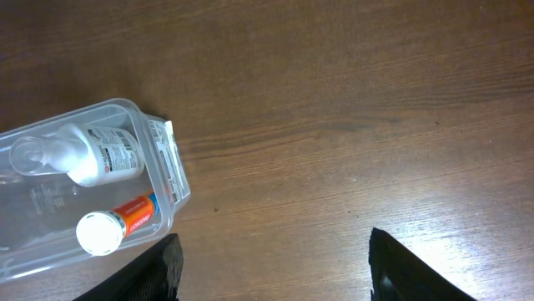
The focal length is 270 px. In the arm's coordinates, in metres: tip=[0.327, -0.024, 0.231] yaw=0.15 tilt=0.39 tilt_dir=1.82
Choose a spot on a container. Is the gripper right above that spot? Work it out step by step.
Container: pixel (45, 203)
Spot straight below the gripper: (273, 170)
Offset right in the picture ≈ -0.303 m
Offset up in the picture ≈ -0.048 m
Picture right, in the arm's axes = (cos(yaw), sin(yaw)) = (cos(0.15), sin(0.15)) = (0.989, 0.149)
Picture up, in the arm's axes = (-sin(yaw), cos(yaw)) = (-0.149, 0.989)
Move = offset right × picture right + offset up × picture up = -0.303 × (0.989, 0.149) + (-0.048) × (-0.149, 0.989) = (-0.293, -0.093) m
New position = tip + move = (0.327, -0.024) + (-0.293, -0.093) = (0.034, -0.117) m
Length of the move = √((-0.293)² + (-0.093)²) = 0.307 m
Lined up (within 0.02 m)? 0.307 ≥ 0.02, so no
